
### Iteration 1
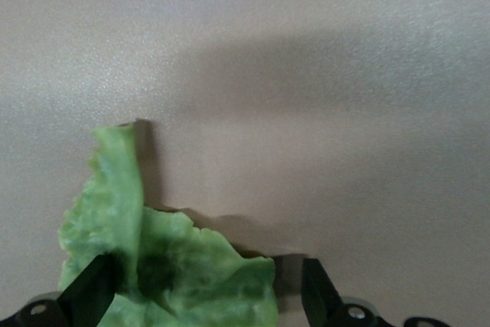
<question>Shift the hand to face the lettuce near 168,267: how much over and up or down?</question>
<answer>left: 0.017 m, up: 0.012 m</answer>

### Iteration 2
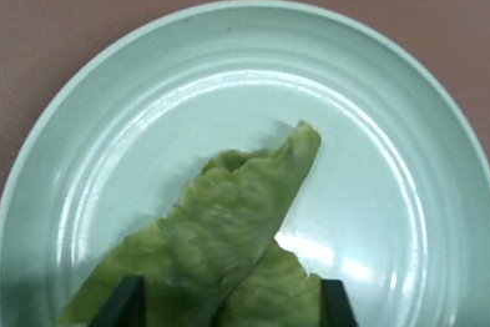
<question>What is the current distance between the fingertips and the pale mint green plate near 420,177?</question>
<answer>0.106 m</answer>
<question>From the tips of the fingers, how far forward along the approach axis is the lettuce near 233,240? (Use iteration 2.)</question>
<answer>0.013 m</answer>
